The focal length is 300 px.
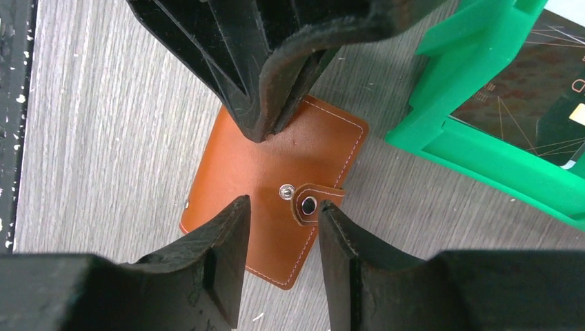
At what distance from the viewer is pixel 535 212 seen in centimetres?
18.5

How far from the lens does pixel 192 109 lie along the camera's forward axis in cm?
17.9

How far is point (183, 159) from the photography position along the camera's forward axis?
186 mm

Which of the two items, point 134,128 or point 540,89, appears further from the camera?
point 134,128

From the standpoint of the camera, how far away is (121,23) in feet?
0.556

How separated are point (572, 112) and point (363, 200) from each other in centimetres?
11.6

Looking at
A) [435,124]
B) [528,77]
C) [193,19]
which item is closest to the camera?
[193,19]

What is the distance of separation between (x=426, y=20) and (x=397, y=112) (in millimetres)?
52

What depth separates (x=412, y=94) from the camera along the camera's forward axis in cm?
16.7

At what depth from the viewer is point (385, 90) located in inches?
6.79

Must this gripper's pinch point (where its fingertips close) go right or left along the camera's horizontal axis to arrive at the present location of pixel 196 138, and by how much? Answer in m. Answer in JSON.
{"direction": "left", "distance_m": 0.054}

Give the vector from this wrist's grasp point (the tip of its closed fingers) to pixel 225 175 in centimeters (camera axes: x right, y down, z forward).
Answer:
(-3.3, -1.5, 1.9)

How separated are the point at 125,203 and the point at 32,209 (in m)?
0.065

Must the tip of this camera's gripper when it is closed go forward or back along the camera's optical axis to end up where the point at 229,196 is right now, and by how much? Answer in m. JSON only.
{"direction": "forward", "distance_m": 0.020}

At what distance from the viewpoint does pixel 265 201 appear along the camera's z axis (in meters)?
0.166

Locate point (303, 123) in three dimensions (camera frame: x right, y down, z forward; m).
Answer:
(0.008, -0.024, 0.157)

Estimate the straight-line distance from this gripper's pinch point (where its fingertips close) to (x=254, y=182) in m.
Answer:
0.025

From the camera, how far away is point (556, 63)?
0.483ft

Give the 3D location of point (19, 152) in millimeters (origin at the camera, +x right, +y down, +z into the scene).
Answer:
(-172, -11, 188)

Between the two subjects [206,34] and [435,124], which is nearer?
[206,34]

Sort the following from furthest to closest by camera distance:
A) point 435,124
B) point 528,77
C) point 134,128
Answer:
point 134,128 > point 528,77 > point 435,124

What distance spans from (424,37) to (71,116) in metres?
0.211

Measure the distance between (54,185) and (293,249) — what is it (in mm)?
162

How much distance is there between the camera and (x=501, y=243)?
190 millimetres

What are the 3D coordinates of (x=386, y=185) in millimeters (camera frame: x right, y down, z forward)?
(60, 10, 185)

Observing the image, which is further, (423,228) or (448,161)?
(423,228)

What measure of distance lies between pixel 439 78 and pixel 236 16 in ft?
0.298
